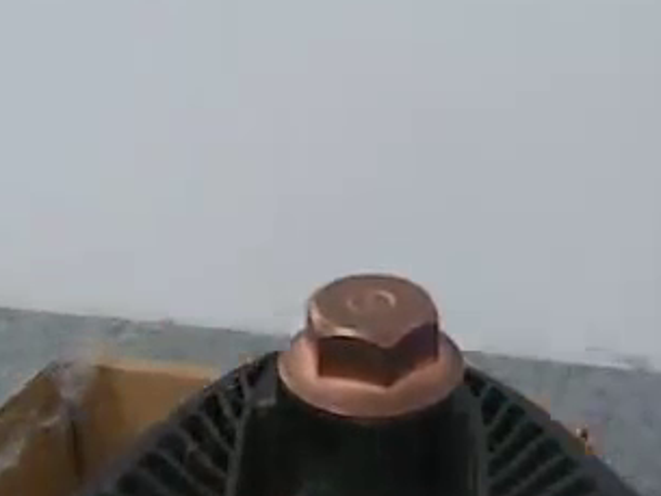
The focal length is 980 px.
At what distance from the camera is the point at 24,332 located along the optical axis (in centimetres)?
48.6

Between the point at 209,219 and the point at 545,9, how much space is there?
17.4 centimetres

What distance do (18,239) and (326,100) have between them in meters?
0.166

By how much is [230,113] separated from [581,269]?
0.535 ft

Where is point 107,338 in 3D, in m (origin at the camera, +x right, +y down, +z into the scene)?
(-0.105, 0.043, 0.481)

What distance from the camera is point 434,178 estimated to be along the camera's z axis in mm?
409

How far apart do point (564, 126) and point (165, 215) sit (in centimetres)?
18.1

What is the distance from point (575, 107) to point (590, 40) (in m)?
0.028

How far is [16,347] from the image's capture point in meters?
0.475

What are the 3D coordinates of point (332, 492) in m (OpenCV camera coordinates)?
(0.000, 0.029, 0.118)

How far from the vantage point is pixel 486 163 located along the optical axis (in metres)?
0.401

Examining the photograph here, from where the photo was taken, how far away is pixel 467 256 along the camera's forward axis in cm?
42.2

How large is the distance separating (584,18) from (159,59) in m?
0.176

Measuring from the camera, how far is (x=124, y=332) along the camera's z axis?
0.477m

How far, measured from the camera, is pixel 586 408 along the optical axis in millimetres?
397

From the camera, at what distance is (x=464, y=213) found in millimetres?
412

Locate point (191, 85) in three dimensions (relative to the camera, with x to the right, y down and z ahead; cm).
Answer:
(-5.8, -6.9, 41.6)

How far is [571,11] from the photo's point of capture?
367 millimetres
